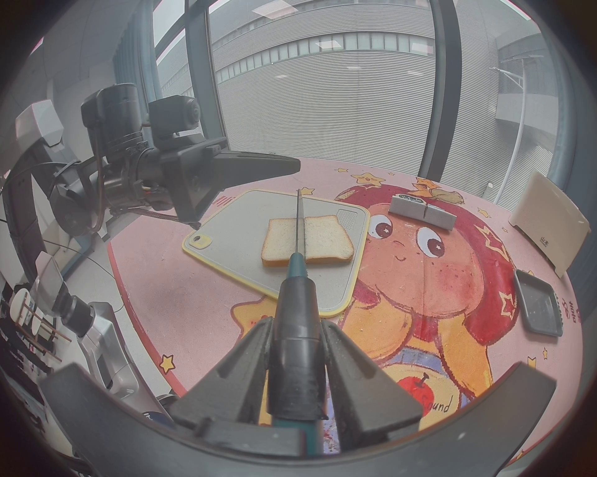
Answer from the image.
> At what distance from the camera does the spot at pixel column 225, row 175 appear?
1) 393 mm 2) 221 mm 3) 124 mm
3
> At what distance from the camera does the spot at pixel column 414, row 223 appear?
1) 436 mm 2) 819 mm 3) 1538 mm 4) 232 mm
4
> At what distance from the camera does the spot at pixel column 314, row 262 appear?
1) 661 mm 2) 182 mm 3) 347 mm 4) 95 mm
2
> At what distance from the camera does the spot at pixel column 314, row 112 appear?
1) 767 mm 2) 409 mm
1
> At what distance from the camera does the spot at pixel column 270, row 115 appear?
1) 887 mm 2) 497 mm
1
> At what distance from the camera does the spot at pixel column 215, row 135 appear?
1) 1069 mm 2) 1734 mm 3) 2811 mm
1
